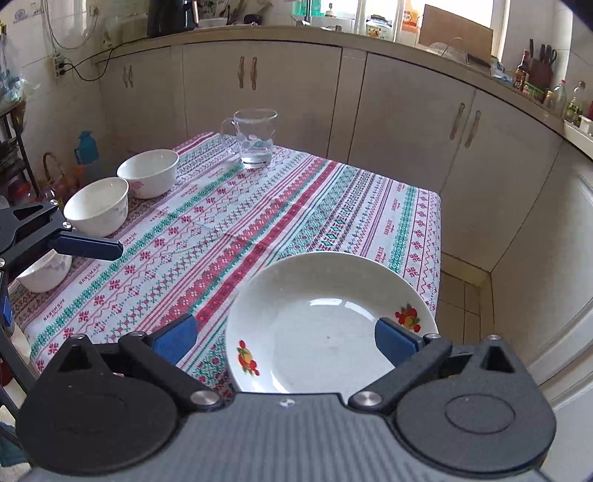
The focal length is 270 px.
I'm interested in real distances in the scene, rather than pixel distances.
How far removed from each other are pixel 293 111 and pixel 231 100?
0.295 m

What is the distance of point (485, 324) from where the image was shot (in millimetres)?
857

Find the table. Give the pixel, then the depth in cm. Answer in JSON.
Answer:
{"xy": [230, 230], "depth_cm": 36.2}

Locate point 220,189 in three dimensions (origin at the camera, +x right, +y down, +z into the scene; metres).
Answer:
(-0.109, -0.108, 0.440)

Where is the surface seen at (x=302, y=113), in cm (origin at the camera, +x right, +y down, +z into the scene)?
(6.2, -54.1, 96.2)

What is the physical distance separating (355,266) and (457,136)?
0.810m

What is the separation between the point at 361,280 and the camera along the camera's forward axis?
0.891 feet

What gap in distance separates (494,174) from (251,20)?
4.617 ft

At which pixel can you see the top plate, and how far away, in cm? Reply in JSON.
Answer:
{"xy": [326, 334], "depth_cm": 25.3}

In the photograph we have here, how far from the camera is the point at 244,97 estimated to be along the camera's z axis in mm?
1015

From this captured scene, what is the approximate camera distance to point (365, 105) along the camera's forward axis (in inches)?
33.01

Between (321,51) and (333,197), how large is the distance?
70.1cm

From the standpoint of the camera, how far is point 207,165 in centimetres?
50.2

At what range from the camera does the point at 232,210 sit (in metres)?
0.401

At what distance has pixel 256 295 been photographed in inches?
9.85

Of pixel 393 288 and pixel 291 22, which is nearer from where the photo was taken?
pixel 393 288

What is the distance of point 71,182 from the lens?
3.879 feet

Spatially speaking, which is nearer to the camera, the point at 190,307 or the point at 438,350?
the point at 438,350

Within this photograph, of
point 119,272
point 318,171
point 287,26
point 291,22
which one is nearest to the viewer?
point 119,272
